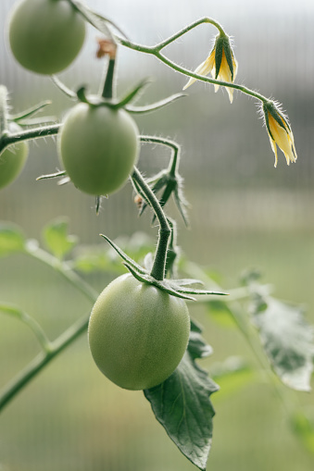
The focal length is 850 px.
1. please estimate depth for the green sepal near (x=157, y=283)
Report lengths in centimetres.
~33.6 centimetres
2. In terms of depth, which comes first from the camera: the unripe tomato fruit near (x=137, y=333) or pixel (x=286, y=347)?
The unripe tomato fruit near (x=137, y=333)
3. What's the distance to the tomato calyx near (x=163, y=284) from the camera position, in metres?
~0.337 metres
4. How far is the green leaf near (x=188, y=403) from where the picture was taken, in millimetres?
~351 millimetres
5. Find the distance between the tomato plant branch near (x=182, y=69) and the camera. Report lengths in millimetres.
~311 millimetres
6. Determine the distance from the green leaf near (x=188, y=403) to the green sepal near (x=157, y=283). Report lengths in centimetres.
~5.4 centimetres
